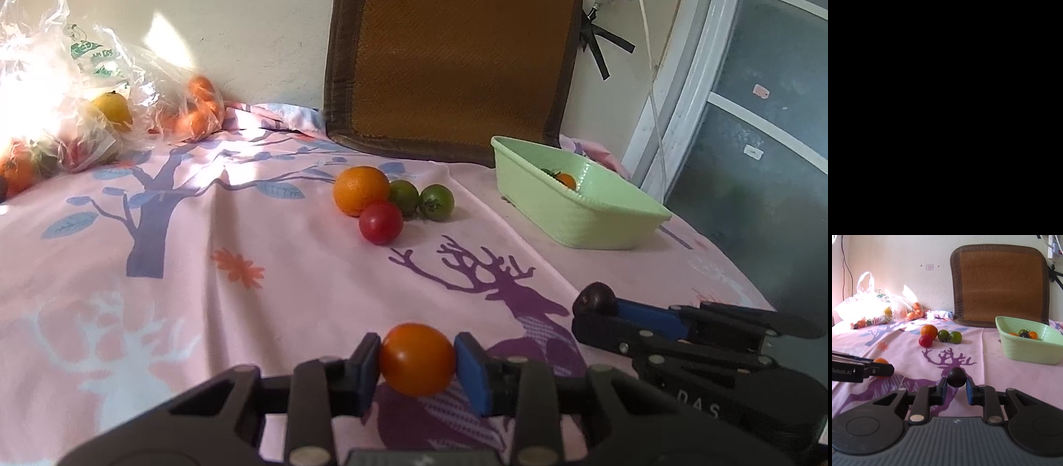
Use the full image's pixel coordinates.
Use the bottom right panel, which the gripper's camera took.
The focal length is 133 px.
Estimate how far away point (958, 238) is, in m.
0.383
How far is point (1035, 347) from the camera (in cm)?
20.8
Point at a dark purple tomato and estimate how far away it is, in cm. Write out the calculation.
Position in the image: (956, 377)
Edges: (954, 387), (960, 367)
Apparent size = sqrt((960 - 954)^2 + (387 - 367)^2) = 21 px
Real size ≈ 2.1 cm
Distance from the camera = focal length * real size / apparent size = 133 * 2.1 / 21 = 13.3 cm
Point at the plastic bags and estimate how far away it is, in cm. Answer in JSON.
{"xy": [870, 309], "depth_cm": 43.7}
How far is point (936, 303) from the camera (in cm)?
53.5
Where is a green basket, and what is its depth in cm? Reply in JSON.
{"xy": [1037, 350], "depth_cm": 21.1}
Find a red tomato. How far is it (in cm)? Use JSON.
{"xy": [925, 340], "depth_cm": 27.3}
